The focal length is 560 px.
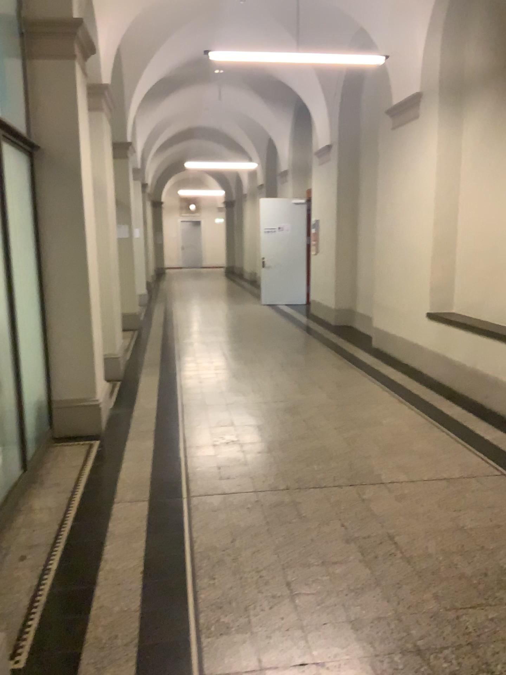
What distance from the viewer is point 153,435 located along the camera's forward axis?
4.32 meters

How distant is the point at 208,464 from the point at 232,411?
105 cm

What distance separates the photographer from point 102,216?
4.84 metres

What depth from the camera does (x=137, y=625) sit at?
2244 millimetres

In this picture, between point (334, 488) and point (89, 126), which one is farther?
point (89, 126)

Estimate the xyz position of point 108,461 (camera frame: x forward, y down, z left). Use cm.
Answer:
(386, 90, 99)

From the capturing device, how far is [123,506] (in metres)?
3.23

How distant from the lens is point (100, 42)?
496 centimetres

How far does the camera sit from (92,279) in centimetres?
453

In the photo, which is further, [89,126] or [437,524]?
[89,126]

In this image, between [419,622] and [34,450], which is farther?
[34,450]

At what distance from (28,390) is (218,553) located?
1650 mm

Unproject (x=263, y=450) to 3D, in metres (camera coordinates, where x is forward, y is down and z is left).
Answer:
(4.00, 0.86, -0.08)

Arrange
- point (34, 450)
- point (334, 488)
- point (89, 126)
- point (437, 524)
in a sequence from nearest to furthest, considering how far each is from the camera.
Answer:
point (437, 524) → point (334, 488) → point (34, 450) → point (89, 126)

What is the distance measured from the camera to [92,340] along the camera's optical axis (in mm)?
4527

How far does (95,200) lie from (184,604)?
3.33 meters

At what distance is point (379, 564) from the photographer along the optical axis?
2.62 metres

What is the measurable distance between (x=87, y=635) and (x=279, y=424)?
252 cm

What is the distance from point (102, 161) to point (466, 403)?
3.76m

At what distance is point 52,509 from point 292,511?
1.35 metres

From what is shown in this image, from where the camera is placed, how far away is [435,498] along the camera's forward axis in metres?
3.28

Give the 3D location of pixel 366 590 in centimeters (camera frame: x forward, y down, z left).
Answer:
(244, 113, -49)

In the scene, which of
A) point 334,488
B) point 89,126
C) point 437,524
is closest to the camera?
point 437,524
